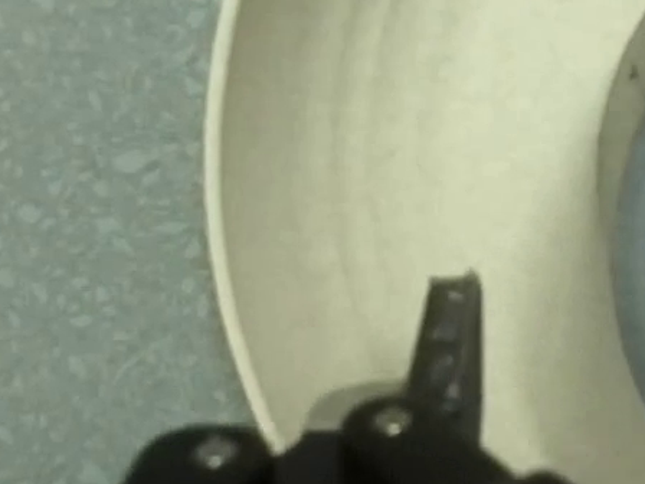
Input: Find the distance between the surface at (39, 173) and the camera. Roughly is fine.
Output: 236 mm
Input: which one is more distant the plate @ (359, 104) or the surface at (164, 232)
Output: the surface at (164, 232)
Input: How far off is the surface at (262, 391) from whoever took this picture? Roughly is fine.
Output: 202 mm
Input: How much distance separates the camera from the surface at (159, 87)? Roughly is fine.
Output: 224 mm
Input: So how far away from us is the surface at (104, 378) in this picture? Roughly is fine.
Output: 250 mm
Input: Tell me the distance from the camera to the surface at (0, 458). Roughly is fine.
Output: 263 mm
Input: What's the length of the vector from the plate @ (359, 104) to the surface at (159, 87)? Roughly is fine.
Output: 45 mm
Input: The surface at (42, 105) — depth? Roughly is fine.
Output: 231 mm
